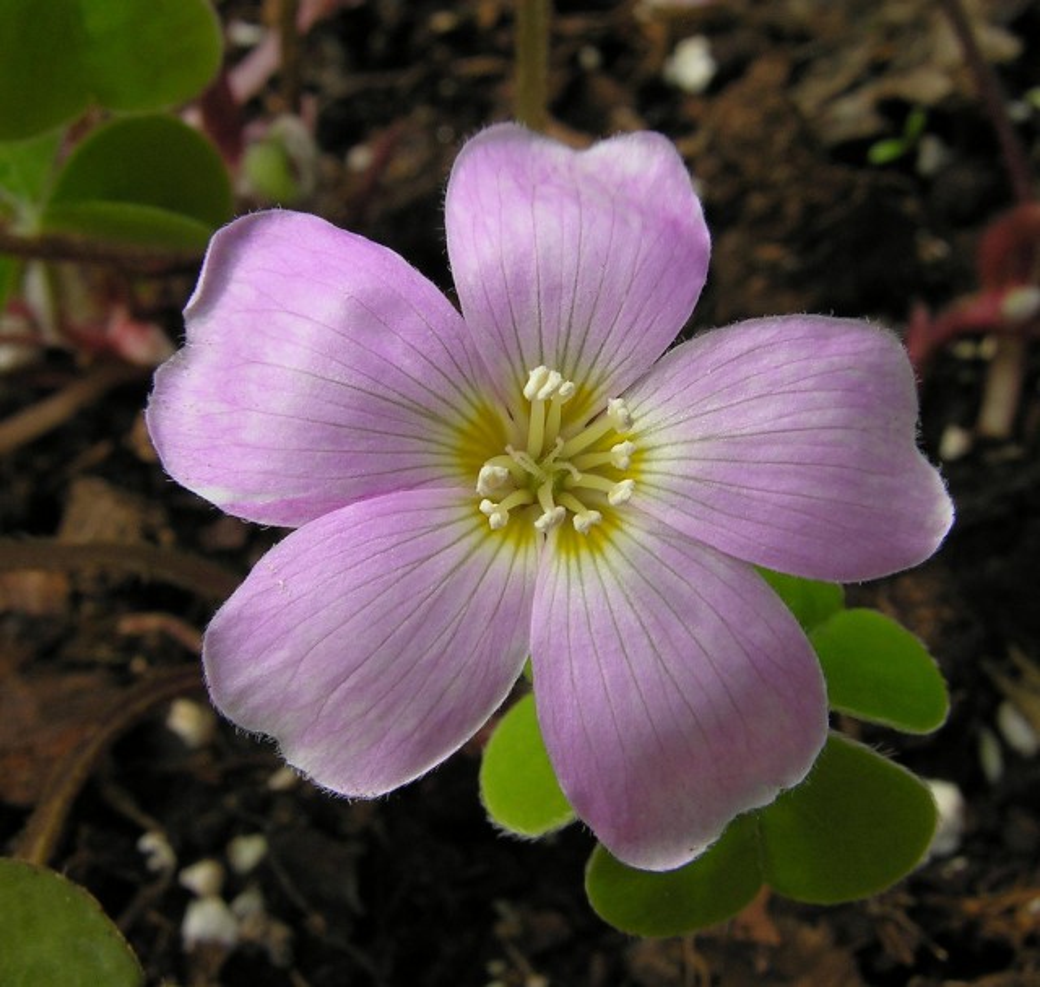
Figure out whether the green leaf near (142, 184) or the pink petal near (668, 688) is nearer the camera. Reply in plain English.
Answer: The pink petal is closest.
What's the distance to the flower center near (559, 460) from the camera position in millimeters? Reply in plain English.
Answer: It's roughly 67 mm from the lens.
I want to know how far the brown stem near (91, 753) is from the camera. Report lengths in millimeters. Reply in plain English.
Answer: About 78 mm from the camera.
depth from camera for the white pebble near (946, 818)
Report lengths in millimeters. Reply in plain English.
Answer: That's 81 mm.
dist the white pebble near (946, 818) to the brown stem near (91, 753) in millimeters? Reply in plain English.
Answer: Approximately 36 mm.
Quick one: depth of the spot at pixel (499, 169) in millimeters? Reply in plain English.
Answer: About 62 mm.
Give me the depth of the spot at pixel (298, 604). Report lengths in millimeters. Reply in plain English.
Answer: That's 60 mm.
